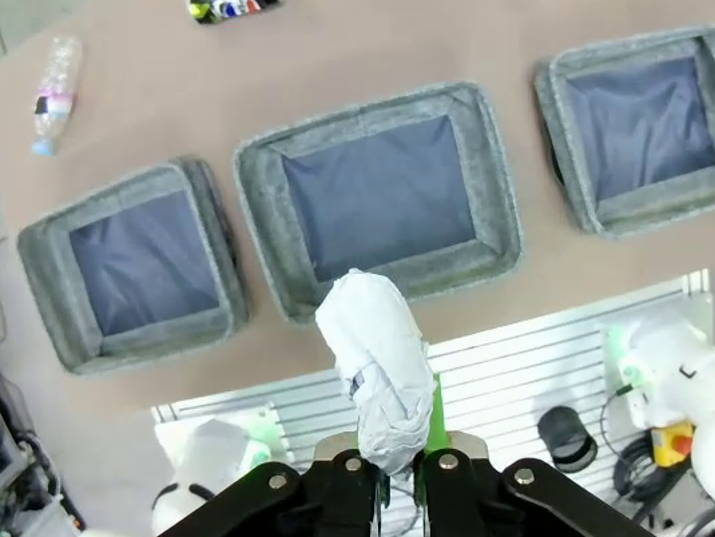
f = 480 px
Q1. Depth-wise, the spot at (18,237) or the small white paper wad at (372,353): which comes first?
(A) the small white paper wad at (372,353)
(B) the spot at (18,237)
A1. (A)

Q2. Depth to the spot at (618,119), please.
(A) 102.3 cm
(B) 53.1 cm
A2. (B)

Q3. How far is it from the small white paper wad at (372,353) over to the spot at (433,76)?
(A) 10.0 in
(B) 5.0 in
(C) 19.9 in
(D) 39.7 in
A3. (C)

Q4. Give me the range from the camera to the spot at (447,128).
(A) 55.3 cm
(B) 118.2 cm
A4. (A)

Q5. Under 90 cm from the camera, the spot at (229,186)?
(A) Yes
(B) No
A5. (A)

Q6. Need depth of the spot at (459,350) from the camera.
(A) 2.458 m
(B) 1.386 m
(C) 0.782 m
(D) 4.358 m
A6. (C)

